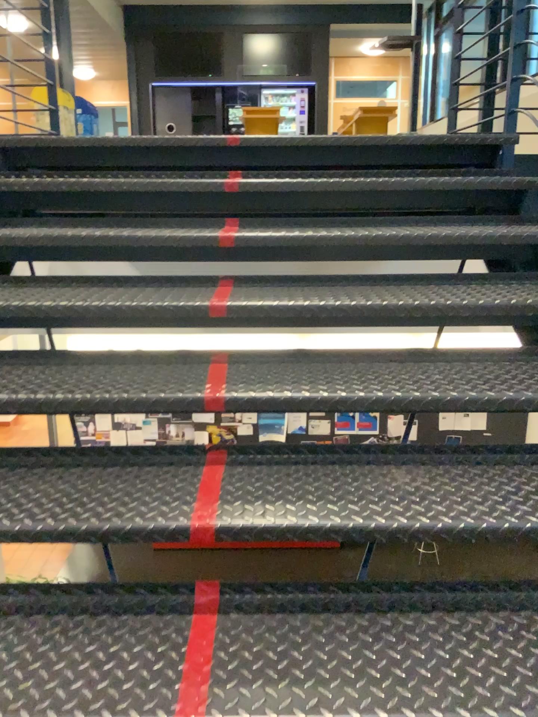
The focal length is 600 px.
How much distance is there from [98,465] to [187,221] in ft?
3.50

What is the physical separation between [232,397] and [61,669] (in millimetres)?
653

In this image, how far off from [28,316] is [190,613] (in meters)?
1.04

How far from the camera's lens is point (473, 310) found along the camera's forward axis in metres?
1.69

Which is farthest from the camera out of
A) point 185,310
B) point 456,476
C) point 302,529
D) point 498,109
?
point 498,109

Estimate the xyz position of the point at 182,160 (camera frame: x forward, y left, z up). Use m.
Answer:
(2.48, 0.36, 0.79)

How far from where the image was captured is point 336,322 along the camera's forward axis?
1.74m

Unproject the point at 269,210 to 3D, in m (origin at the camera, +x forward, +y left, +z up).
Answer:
(2.23, 0.00, 0.52)

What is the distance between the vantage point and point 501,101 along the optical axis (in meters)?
2.62

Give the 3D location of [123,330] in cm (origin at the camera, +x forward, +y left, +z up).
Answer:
(177, 43, 6)

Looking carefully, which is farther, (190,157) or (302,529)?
(190,157)

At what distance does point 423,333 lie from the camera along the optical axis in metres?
1.78

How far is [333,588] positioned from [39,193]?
1.81 m

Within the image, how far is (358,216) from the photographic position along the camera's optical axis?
220 cm

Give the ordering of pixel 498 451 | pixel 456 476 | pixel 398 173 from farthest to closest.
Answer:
pixel 398 173, pixel 498 451, pixel 456 476

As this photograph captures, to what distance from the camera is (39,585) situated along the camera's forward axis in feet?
4.07

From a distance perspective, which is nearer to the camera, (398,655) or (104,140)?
(398,655)

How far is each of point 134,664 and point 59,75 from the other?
11.4ft

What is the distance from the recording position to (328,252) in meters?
2.05

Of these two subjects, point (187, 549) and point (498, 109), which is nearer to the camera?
point (187, 549)

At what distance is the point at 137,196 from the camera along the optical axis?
2.29 metres

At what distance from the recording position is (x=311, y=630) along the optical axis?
1.12m

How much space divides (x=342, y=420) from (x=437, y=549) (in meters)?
0.37
